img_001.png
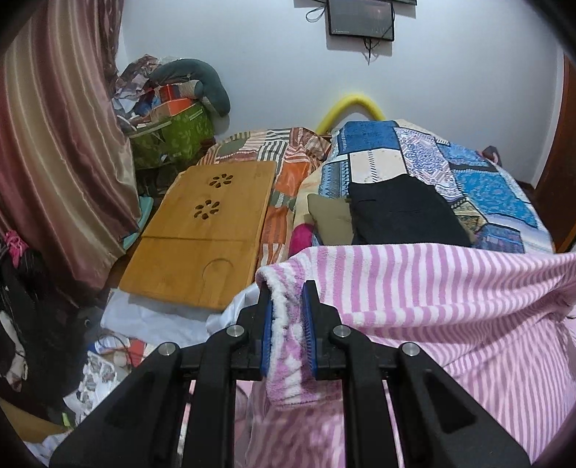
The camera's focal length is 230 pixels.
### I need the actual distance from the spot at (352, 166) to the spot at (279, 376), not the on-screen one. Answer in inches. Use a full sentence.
As the crow flies, the spot at (352, 166) to the spot at (279, 376) is 24.1 inches.

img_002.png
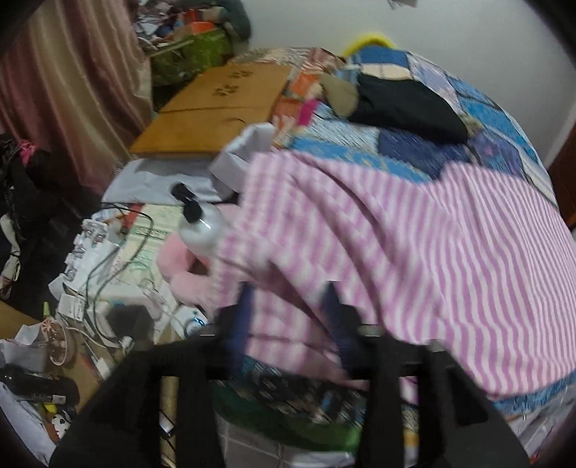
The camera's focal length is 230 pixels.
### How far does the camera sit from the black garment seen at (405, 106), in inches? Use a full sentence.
The photo places the black garment seen at (405, 106) at a depth of 13.0 inches.

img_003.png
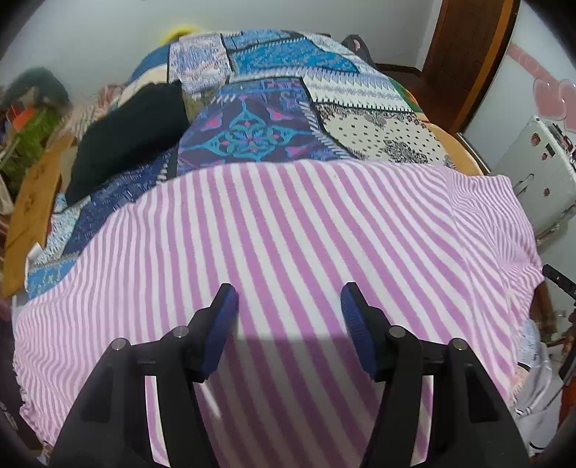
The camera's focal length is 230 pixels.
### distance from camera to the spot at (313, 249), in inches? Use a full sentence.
The camera sees the spot at (313, 249) at a depth of 5.5 inches.

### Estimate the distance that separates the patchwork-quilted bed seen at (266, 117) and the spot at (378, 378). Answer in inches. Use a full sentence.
A straight line from the patchwork-quilted bed seen at (266, 117) to the spot at (378, 378) would be 12.3 inches long.

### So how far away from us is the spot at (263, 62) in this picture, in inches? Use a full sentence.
From the lens, the spot at (263, 62) is about 16.0 inches away.

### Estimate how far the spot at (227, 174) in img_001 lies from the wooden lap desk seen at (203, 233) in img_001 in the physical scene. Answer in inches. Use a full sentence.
The wooden lap desk seen at (203, 233) in img_001 and the spot at (227, 174) in img_001 sit about 10.0 inches from each other.

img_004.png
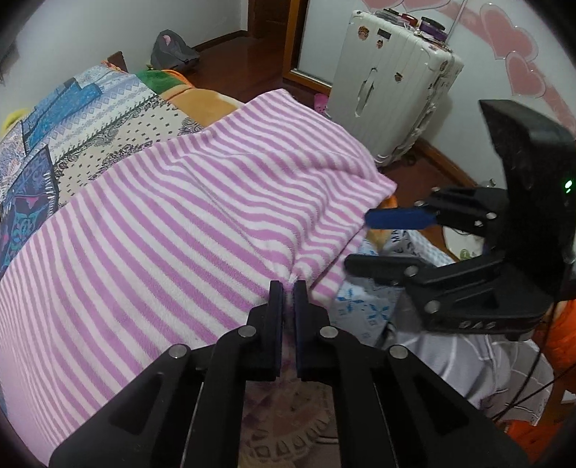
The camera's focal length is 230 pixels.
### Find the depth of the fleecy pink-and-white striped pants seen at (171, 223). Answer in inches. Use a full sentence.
The range from the camera to the fleecy pink-and-white striped pants seen at (171, 223) is 5.7 inches.

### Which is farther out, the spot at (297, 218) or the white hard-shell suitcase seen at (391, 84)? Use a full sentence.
Of the spot at (297, 218) and the white hard-shell suitcase seen at (391, 84), the camera is farther from the white hard-shell suitcase seen at (391, 84).

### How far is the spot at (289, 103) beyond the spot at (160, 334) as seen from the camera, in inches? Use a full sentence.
From the viewpoint, the spot at (289, 103) is farther than the spot at (160, 334) by approximately 6.2 inches.

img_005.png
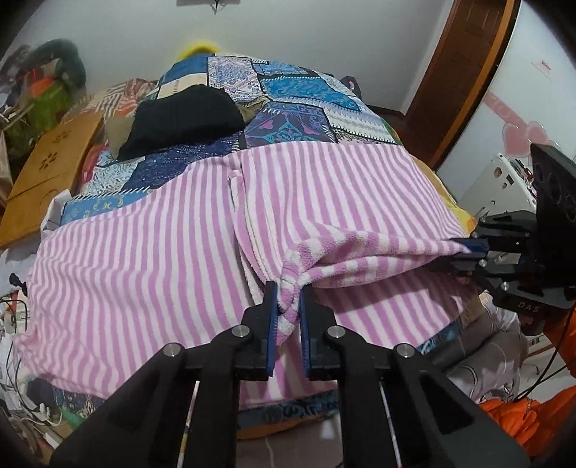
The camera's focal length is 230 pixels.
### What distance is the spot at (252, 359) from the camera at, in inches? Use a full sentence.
The camera's distance to the spot at (252, 359) comes out to 2.6 inches.

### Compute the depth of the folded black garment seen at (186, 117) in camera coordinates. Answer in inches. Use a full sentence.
From where the picture was taken, the folded black garment seen at (186, 117) is about 14.5 inches away.

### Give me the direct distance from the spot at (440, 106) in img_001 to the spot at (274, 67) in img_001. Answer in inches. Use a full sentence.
As the crow flies, the spot at (440, 106) in img_001 to the spot at (274, 67) in img_001 is 46.1 inches.

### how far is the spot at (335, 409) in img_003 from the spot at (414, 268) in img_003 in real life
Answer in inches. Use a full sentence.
The direct distance between the spot at (414, 268) in img_003 and the spot at (335, 409) in img_003 works out to 3.8 inches.

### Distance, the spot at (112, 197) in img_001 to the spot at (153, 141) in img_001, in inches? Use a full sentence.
distance from the spot at (112, 197) in img_001 to the spot at (153, 141) in img_001 is roughly 16.5 inches

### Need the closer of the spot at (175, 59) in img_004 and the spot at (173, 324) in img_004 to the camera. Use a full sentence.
Between the spot at (175, 59) in img_004 and the spot at (173, 324) in img_004, the one closer to the camera is the spot at (173, 324) in img_004.

